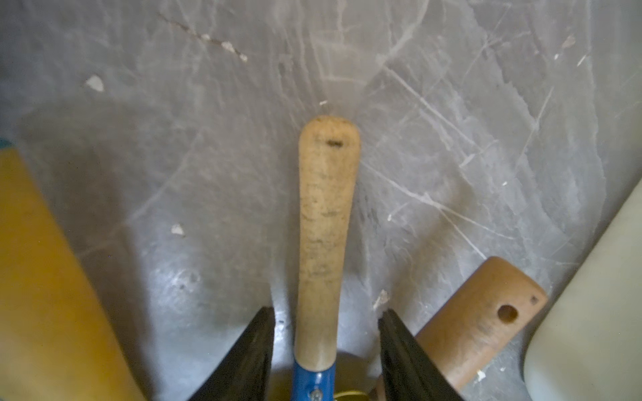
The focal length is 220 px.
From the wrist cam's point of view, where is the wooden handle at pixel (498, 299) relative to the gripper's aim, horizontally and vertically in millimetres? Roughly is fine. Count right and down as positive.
71, -12
